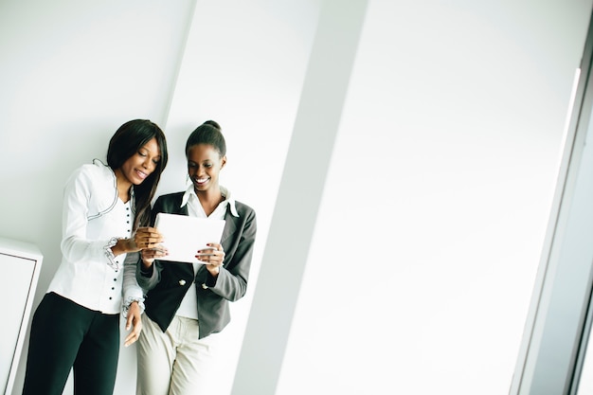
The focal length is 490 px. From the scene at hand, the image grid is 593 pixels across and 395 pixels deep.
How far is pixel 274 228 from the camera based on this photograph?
3.93ft

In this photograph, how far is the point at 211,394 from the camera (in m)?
2.56

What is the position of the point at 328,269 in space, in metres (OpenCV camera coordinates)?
(0.07, 0.16, 1.11)

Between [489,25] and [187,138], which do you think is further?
[187,138]

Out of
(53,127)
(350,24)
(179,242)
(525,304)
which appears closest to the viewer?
(350,24)

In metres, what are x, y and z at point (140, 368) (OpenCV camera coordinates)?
(-0.75, 0.82, 2.34)

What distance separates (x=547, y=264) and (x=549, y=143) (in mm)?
343

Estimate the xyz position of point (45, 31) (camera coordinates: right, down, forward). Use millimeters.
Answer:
(-1208, -799, 2354)

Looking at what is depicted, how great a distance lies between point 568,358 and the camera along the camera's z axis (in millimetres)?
1313

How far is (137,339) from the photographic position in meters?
2.37

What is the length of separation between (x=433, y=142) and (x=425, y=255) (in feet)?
0.94

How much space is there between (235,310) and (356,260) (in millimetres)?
1694

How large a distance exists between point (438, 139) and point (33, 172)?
1995 mm

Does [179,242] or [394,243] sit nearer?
[394,243]

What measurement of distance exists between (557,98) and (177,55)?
1.88m

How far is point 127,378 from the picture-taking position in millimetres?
2496

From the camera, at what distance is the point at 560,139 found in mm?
1373

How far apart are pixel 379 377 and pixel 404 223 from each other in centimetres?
39

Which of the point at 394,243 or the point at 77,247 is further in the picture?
the point at 77,247

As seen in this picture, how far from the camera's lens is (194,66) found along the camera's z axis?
2537mm

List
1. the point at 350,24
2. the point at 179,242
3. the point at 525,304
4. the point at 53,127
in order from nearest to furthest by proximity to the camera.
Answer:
the point at 350,24
the point at 525,304
the point at 179,242
the point at 53,127

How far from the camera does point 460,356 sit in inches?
51.6

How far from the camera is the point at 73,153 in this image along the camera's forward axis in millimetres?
2422
